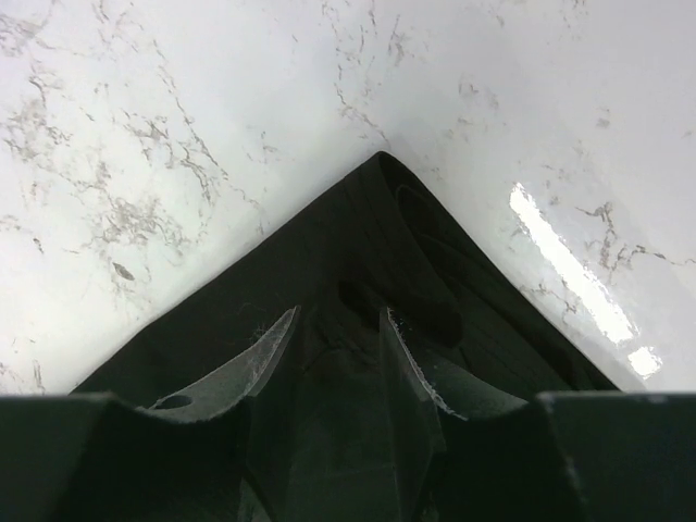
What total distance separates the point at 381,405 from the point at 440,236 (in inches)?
3.02

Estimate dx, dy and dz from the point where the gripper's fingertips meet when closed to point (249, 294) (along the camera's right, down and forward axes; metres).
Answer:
(-0.041, -0.007, 0.040)

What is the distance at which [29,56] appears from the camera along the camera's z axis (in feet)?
0.651

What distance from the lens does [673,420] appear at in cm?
3.3

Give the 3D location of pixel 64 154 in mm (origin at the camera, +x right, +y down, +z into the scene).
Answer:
(-139, -53, 207)

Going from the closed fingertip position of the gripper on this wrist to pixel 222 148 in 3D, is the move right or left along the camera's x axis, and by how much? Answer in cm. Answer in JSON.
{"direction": "left", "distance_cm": 5.2}

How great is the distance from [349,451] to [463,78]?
0.161 m

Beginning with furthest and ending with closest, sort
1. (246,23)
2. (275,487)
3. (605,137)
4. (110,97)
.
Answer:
(110,97) → (246,23) → (605,137) → (275,487)

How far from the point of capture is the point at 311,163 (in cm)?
17.4

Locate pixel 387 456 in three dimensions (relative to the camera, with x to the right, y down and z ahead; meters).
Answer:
(0.018, 0.086, 0.187)

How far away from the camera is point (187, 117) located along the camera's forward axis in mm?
184

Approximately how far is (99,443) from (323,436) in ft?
0.558

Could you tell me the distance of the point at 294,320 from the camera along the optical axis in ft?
0.434

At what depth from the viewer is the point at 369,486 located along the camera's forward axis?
0.197 metres

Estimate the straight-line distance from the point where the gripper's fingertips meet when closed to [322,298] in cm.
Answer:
2.9

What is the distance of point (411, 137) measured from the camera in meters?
0.161

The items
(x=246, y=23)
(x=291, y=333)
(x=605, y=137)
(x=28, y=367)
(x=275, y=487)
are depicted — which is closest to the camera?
(x=275, y=487)

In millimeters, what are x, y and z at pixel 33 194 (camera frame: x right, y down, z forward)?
(-163, -35, 219)

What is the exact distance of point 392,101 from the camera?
0.160 metres

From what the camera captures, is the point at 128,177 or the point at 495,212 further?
the point at 128,177

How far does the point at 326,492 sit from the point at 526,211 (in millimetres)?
158

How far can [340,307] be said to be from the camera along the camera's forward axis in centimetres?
17.5

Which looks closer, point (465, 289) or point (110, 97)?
point (465, 289)

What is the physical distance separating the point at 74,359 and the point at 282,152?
0.577ft

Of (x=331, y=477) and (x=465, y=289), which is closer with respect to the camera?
(x=465, y=289)

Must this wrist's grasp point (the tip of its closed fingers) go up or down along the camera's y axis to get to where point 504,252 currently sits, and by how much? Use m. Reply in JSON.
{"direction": "up", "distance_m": 0.024}

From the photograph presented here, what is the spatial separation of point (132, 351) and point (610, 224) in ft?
0.733
